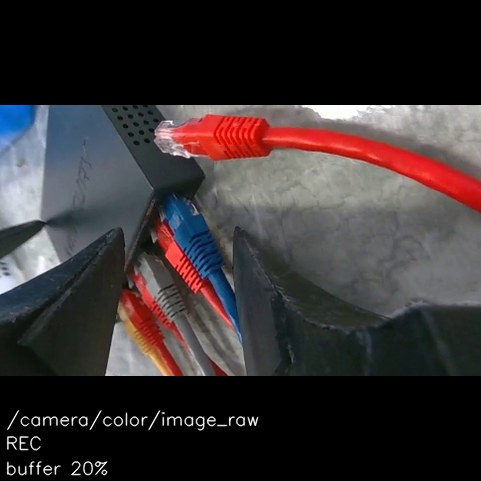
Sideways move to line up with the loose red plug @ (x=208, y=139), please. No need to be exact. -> Right: 1 cm
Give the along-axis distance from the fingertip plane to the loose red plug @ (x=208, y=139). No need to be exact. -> 1 cm
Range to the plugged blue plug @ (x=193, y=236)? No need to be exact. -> 15 cm
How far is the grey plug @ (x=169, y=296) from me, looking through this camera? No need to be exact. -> 18 cm
